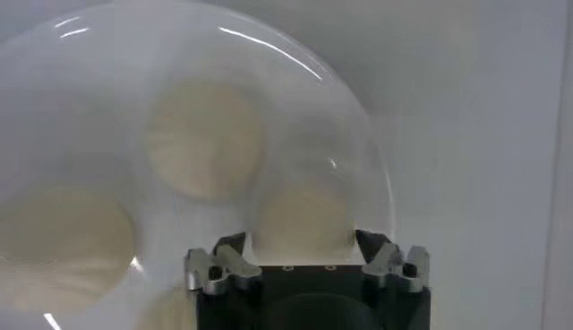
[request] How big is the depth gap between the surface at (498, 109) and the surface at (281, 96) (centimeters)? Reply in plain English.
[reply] The depth of the surface at (498, 109) exceeds that of the surface at (281, 96) by 6.6 cm.
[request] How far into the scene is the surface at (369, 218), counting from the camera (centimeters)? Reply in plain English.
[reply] Measured from the camera, the surface at (369, 218) is 24.4 cm away.
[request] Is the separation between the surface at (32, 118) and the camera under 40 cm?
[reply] Yes.
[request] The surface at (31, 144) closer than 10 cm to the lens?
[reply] No.
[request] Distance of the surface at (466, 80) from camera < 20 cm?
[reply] No.
